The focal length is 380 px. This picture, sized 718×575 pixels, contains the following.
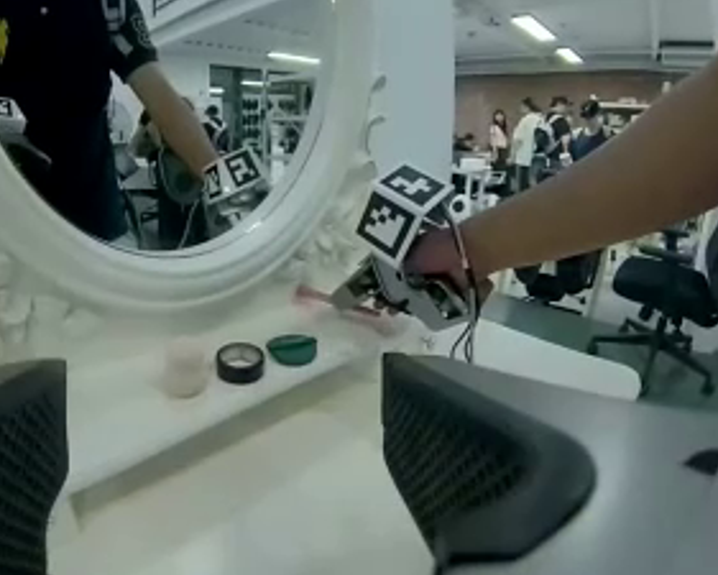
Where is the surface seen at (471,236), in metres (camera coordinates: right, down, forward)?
(0.113, -0.047, 0.400)

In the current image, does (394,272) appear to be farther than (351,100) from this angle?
No

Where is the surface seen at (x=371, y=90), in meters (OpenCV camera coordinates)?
(0.032, -0.280, 0.527)

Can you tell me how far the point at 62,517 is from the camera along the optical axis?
0.241 meters

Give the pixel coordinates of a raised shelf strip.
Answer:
(180, 445)

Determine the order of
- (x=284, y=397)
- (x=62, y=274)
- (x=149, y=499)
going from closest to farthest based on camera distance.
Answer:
(x=62, y=274) < (x=149, y=499) < (x=284, y=397)

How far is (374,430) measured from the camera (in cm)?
47.8

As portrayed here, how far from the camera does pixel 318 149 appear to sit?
1.687 feet

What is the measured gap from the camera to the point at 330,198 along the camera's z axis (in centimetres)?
52.7

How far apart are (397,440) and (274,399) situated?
0.420 meters

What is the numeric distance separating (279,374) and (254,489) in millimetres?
116

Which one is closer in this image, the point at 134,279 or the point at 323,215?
the point at 134,279

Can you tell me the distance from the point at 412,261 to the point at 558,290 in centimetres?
273.9

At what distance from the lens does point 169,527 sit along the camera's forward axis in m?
0.309

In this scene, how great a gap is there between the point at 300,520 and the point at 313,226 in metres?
0.339

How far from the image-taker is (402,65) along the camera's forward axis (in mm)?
644

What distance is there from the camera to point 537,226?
364 millimetres

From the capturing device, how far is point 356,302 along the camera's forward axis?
48.1cm
